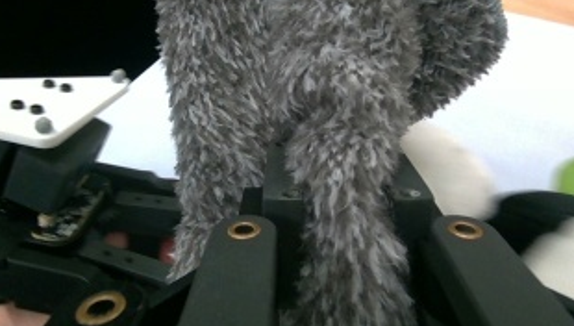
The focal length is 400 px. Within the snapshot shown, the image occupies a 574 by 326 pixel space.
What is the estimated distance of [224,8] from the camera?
9.6 centimetres

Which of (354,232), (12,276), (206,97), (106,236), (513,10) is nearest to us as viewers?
(354,232)

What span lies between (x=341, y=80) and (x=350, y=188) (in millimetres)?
22

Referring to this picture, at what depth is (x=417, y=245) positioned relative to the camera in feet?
0.255

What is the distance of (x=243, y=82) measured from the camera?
0.323 feet

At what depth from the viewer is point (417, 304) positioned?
75 mm

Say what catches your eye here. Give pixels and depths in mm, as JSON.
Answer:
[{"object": "limp grey cloth", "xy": [323, 60], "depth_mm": 85}]

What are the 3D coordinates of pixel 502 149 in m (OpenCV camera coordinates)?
(0.155, -0.010, 0.284)

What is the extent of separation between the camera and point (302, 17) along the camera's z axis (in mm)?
90

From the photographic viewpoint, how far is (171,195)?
0.223 m

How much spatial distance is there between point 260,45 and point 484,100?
0.879ft

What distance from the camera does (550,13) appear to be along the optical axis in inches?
14.18

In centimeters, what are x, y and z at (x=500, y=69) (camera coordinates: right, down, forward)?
(17.5, -7.7, 32.1)

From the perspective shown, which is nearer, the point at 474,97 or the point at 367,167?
the point at 367,167

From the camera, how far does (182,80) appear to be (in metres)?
0.099

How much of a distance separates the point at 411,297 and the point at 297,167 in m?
0.033

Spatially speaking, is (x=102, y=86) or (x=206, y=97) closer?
(x=206, y=97)
